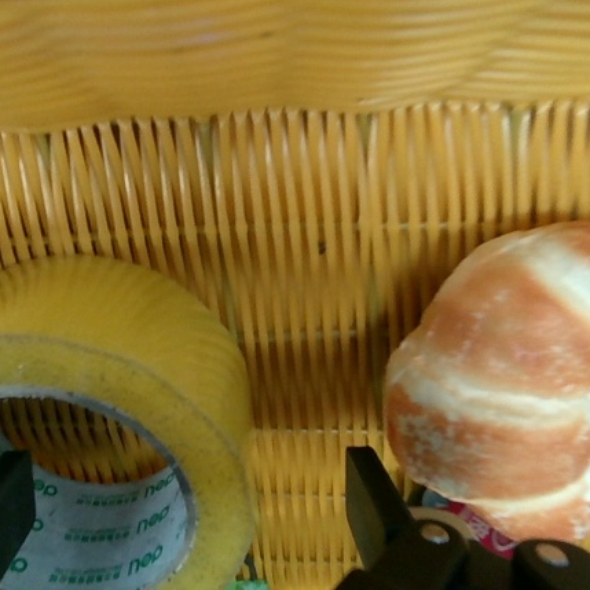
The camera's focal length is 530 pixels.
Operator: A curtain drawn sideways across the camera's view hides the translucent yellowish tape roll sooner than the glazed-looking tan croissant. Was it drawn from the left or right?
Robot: left
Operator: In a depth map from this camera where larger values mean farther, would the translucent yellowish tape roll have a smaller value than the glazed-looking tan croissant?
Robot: no
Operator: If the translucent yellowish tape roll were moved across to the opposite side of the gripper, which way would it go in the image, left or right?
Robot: right
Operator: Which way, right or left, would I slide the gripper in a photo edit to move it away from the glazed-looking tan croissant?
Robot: left
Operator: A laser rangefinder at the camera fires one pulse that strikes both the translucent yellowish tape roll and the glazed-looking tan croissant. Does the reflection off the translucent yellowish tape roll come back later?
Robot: yes
